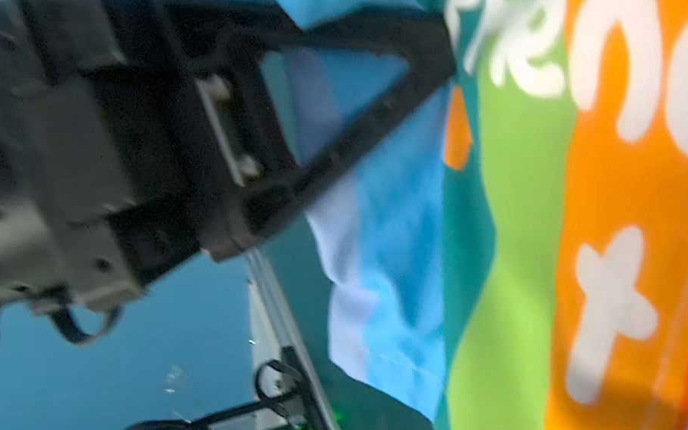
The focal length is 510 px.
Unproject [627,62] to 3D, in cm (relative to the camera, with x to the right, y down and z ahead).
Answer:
(4.6, -2.3, 7.6)

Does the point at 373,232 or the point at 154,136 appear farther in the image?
the point at 373,232

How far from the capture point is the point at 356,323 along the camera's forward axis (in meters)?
0.191

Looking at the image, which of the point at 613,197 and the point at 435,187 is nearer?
the point at 613,197

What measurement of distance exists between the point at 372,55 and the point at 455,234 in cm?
5.2

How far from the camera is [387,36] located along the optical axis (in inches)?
5.40

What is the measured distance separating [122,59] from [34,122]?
0.83 inches

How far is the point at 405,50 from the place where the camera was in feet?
0.453

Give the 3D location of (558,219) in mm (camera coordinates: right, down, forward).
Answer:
(44, 1, 98)

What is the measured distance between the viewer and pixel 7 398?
25.37 inches

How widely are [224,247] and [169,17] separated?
0.174 feet

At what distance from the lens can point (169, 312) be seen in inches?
26.08

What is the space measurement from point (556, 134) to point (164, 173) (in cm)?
8.8

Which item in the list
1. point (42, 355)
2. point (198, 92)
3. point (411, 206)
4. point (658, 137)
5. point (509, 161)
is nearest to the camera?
point (658, 137)

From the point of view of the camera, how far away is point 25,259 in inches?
6.10

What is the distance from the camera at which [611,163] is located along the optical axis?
82mm

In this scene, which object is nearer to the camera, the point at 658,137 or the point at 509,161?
the point at 658,137

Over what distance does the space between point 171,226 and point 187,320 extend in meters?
0.569

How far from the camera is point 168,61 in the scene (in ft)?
0.437

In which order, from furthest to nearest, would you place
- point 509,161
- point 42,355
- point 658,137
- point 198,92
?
point 42,355 → point 198,92 → point 509,161 → point 658,137

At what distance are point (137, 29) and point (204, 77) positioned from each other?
0.017 meters

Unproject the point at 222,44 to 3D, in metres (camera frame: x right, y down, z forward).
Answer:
(-0.029, -0.040, 0.138)

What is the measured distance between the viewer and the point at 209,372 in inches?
27.81
